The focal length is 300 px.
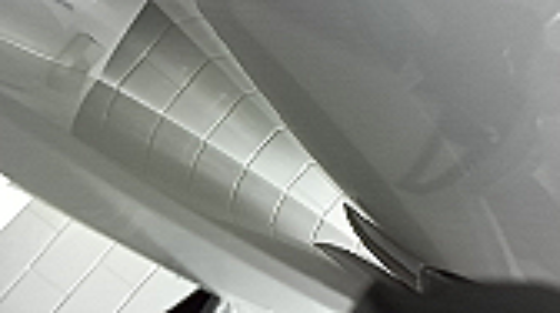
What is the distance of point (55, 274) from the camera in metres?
0.50

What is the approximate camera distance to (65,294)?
50.8 cm

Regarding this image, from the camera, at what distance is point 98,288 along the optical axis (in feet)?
1.70
